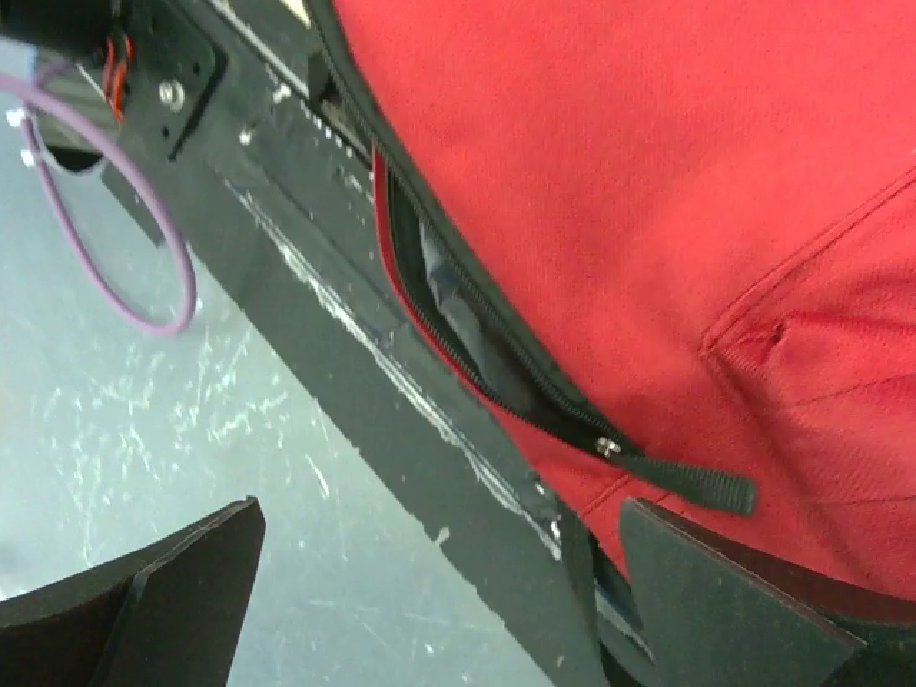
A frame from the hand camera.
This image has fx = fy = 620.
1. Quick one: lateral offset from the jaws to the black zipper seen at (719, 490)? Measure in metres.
0.074 m to the right or so.
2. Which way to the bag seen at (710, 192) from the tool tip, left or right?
Right.
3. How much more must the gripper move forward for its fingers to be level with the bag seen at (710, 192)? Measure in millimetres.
62 mm forward.
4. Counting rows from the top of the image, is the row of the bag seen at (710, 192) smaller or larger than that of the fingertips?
The row number is smaller for the bag seen at (710, 192).
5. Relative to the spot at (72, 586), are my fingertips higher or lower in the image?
The fingertips are higher in the image.
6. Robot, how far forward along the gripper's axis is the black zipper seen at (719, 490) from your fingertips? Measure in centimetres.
1.2 cm ahead.
